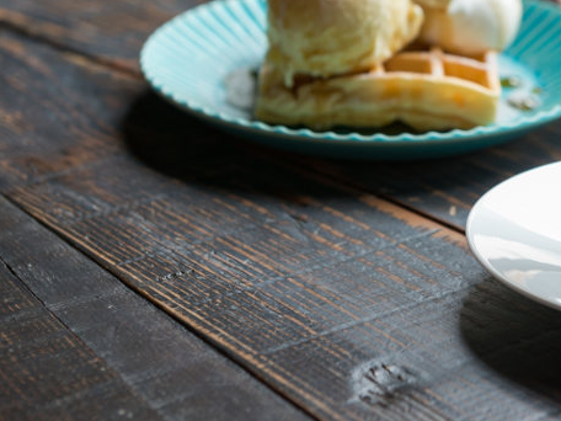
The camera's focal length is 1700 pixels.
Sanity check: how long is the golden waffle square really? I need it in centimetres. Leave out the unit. 10.5
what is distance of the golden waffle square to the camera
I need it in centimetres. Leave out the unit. 72.6
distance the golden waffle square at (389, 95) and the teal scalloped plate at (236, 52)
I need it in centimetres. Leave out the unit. 11.6
